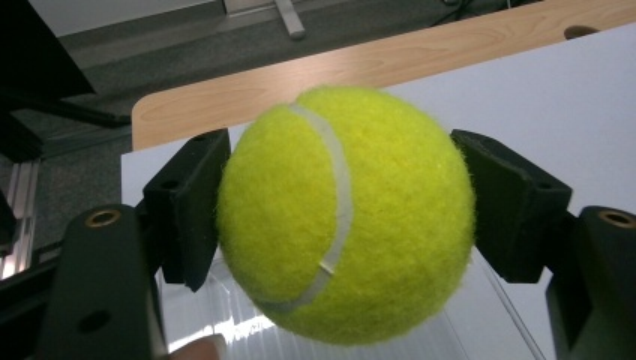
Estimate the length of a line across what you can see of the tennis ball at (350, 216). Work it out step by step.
Actual size ≈ 6.8 cm
Endpoints: (218, 216), (473, 216)
Size in the image = 473 − 218 = 255 px
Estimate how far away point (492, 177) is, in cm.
8.8
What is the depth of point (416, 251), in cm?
7.3
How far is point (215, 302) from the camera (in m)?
0.222
